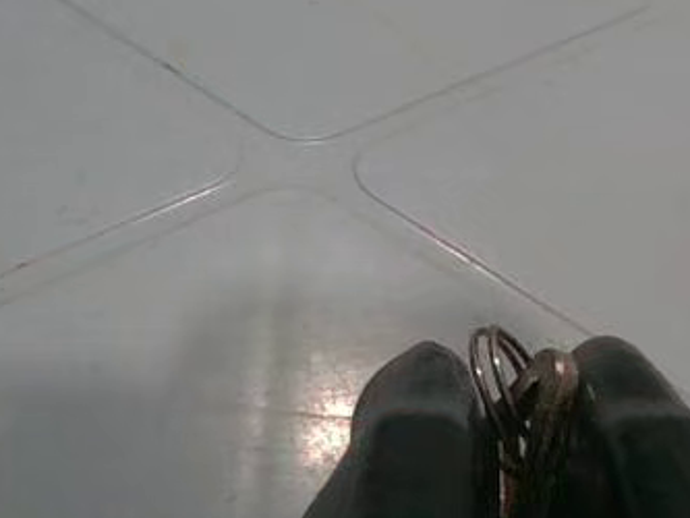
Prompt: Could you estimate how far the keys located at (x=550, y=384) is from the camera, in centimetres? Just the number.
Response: 10.0

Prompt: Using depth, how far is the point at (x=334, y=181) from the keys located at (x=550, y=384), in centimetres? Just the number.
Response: 5.5

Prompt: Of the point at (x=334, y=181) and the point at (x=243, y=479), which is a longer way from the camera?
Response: point at (x=334, y=181)

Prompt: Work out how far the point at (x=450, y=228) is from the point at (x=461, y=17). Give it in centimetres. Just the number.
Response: 6.8

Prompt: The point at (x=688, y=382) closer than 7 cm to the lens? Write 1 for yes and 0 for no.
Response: 0

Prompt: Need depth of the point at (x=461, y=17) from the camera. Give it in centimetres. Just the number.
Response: 18.0

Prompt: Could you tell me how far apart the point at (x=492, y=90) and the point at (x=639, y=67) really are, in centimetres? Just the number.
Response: 3.4

